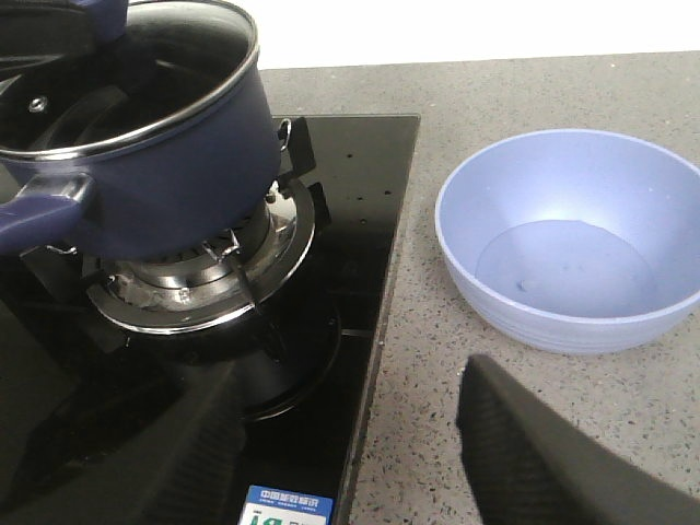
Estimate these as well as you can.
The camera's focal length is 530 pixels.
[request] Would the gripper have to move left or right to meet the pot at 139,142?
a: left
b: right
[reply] a
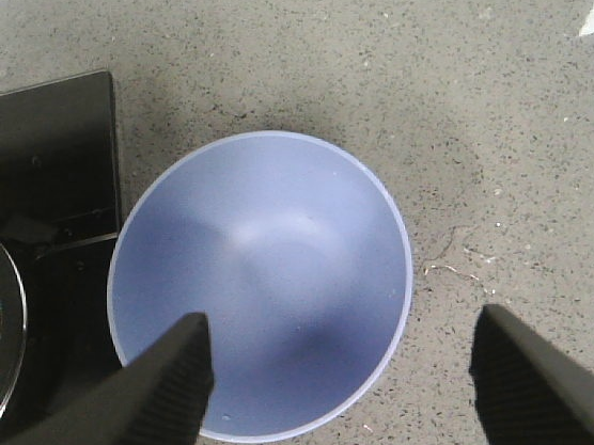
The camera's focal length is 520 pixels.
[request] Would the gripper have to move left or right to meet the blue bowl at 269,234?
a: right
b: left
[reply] b
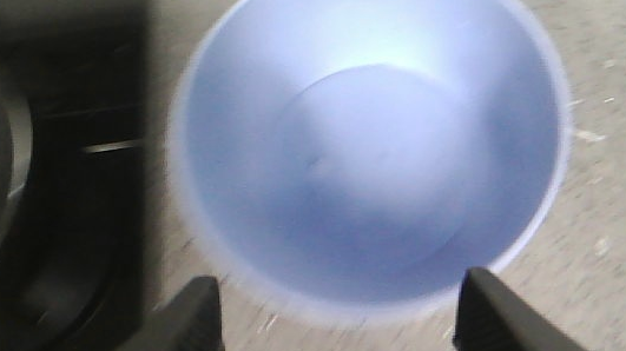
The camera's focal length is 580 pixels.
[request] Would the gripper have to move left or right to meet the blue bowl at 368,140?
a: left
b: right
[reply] b
